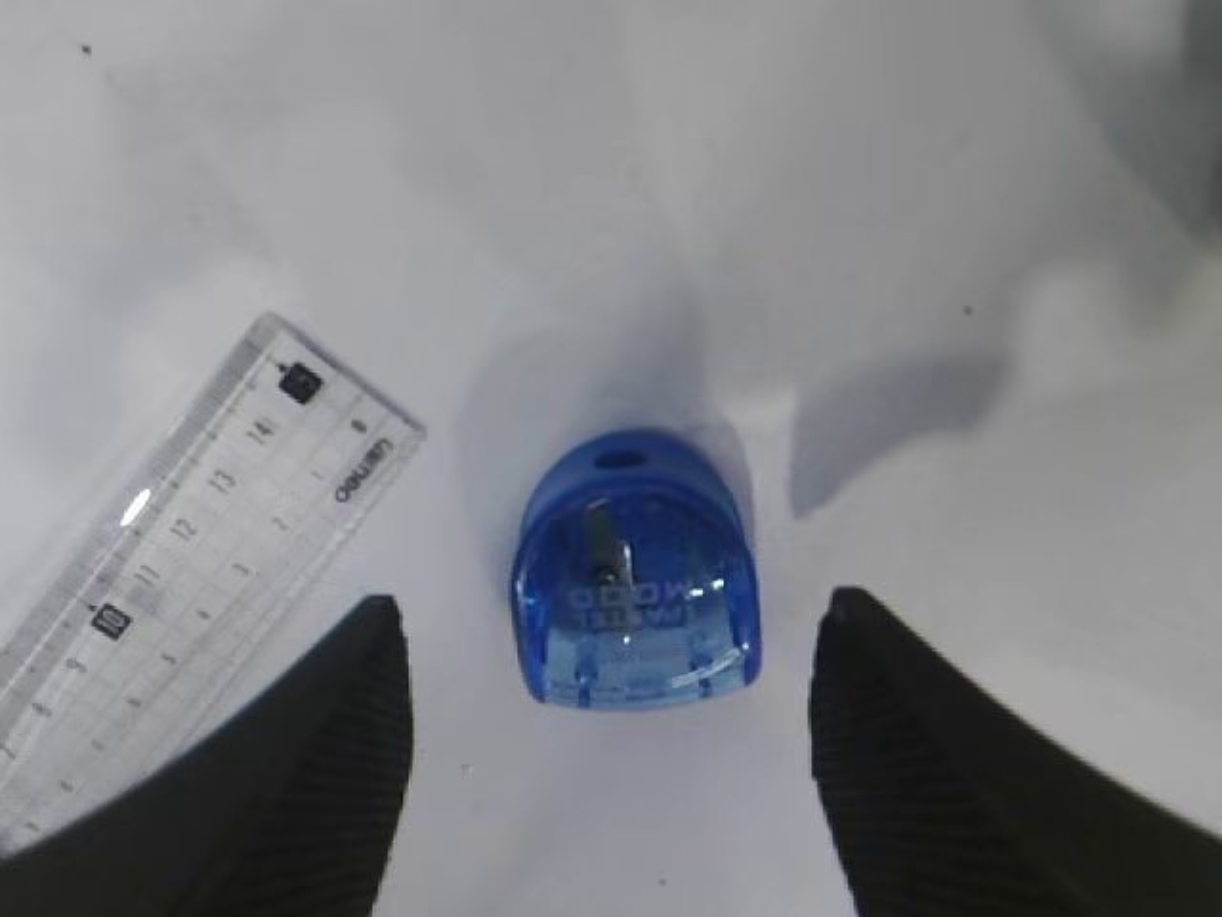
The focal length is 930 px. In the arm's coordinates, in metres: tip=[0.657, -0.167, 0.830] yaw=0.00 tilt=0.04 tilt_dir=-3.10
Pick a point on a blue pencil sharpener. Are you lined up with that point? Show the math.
Blue pencil sharpener: at (634, 593)
Spot straight below the gripper: (607, 564)
Offset right in the image ≈ 0.004 m
Offset up in the image ≈ -0.004 m
Image right, in the arm's axes = (cos(yaw), sin(yaw)) = (cos(0.00), sin(0.00)) = (1.000, 0.000)
Image up, in the arm's axes = (-sin(yaw), cos(yaw)) = (0.000, 1.000)
Move = offset right × image right + offset up × image up = 0.004 × (1.000, 0.000) + (-0.004) × (0.000, 1.000) = (0.004, -0.004) m
New position = tip + move = (0.657, -0.167) + (0.004, -0.004) = (0.661, -0.171) m
Distance to move = √(0.004² + (-0.004)²) = 0.006 m
Lined up (within 0.02 m)? 0.006 < 0.02, so yes
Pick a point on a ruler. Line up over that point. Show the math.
Ruler: at (231, 520)
Spot straight below the gripper: (607, 564)
Offset right in the image ≈ -0.060 m
Offset up in the image ≈ -0.003 m
Image right, in the arm's axes = (cos(yaw), sin(yaw)) = (cos(0.00), sin(0.00)) = (1.000, 0.000)
Image up, in the arm's axes = (-sin(yaw), cos(yaw)) = (0.000, 1.000)
Move = offset right × image right + offset up × image up = -0.060 × (1.000, 0.000) + (-0.003) × (0.000, 1.000) = (-0.060, -0.003) m
New position = tip + move = (0.657, -0.167) + (-0.060, -0.003) = (0.597, -0.170) m
Distance to move = √((-0.060)² + (-0.003)²) = 0.060 m
Lined up before the move (within 0.02 m)? 0.060 ≥ 0.02, so no
